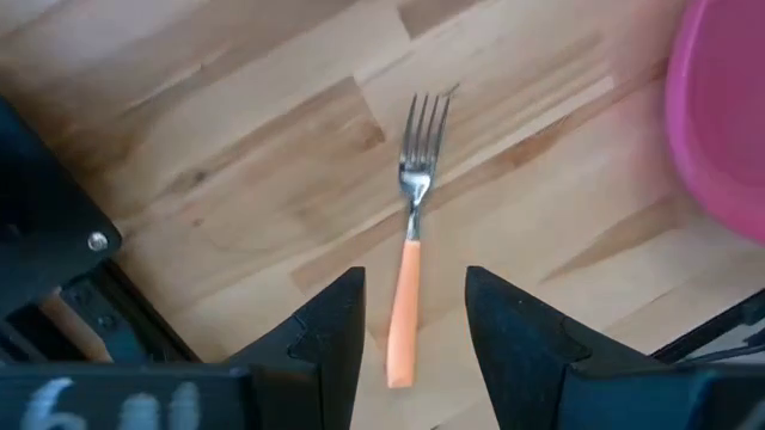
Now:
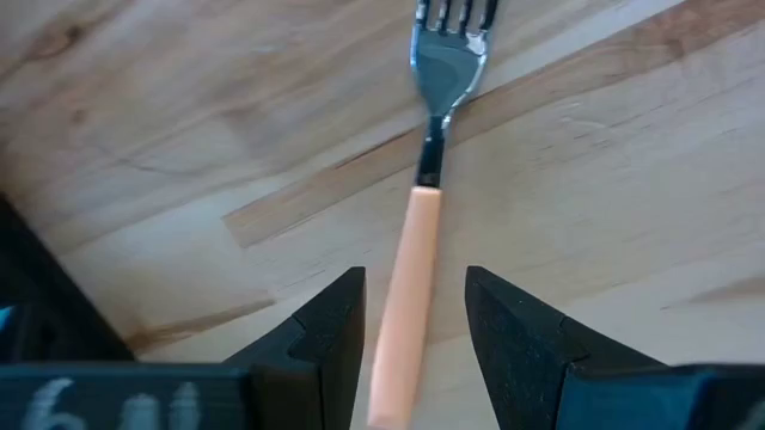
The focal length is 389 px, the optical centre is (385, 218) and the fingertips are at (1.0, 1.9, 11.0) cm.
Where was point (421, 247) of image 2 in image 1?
[413, 274]
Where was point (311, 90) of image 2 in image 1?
[343, 196]
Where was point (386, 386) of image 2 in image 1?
[401, 358]
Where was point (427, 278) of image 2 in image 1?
[416, 290]
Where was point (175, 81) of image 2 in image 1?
[263, 198]
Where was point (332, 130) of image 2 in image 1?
[356, 216]
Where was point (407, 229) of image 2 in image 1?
[404, 265]
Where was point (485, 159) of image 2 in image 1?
[440, 222]
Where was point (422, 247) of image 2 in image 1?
[413, 274]
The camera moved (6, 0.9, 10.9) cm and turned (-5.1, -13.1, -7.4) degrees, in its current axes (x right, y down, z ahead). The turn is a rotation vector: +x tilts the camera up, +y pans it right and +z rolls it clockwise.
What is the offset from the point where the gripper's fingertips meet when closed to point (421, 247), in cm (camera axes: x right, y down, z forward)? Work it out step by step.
Match in image 1: (413, 274)
Lens distortion: small
With the camera's turn undone = (413, 274) rotated by (5.1, 13.1, 7.4) degrees = (499, 250)
Disparity in x = 499 − 421 = 78 px
Pixels from centre = 499 − 385 = 114 px
Depth = (focal length × move right − pixels from centre × move ahead) ÷ disparity = (389 × 6 − 114 × 10.9) ÷ 78 = (2334 − 1242.6) ÷ 78 = 1091.4 ÷ 78 = 14.0 cm
Right of the camera = (x − centre x) × depth ÷ focal length = (421 − 385) × 14.0 ÷ 389 = 1.3 cm
Down from the camera = (y − centre y) × depth ÷ focal length = (247 − 218) × 14.0 ÷ 389 = 1.0 cm
Offset = (right, down, depth) − fingertips = (1.3, 1.0, 14.0) − (1.0, 1.9, 11.0) = (0.3, -0.9, 3.0) cm
Would the fingertips close on that exact spot? no
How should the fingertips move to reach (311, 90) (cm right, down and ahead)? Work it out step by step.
Match in image 1: (343, 196)
Lens distortion: small
With the camera's turn undone = (343, 196) rotated by (5.1, 13.1, 7.4) degrees = (438, 161)
Disparity in x = 438 − 311 = 127 px
Pixels from centre = 438 − 385 = 53 px
Depth = (focal length × move right − pixels from centre × move ahead) ÷ disparity = (389 × 6 − 53 × 10.9) ÷ 127 = (2334 − 577.7) ÷ 127 = 1756.3 ÷ 127 = 13.8 cm
Right of the camera = (x − centre x) × depth ÷ focal length = (311 − 385) × 13.8 ÷ 389 = -2.6 cm
Down from the camera = (y − centre y) × depth ÷ focal length = (90 − 218) × 13.8 ÷ 389 = -4.5 cm
Offset = (right, down, depth) − fingertips = (-2.6, -4.5, 13.8) − (1.0, 1.9, 11.0) = (-3.6, -6.4, 2.8) cm
Would the fingertips close on that exact spot? no
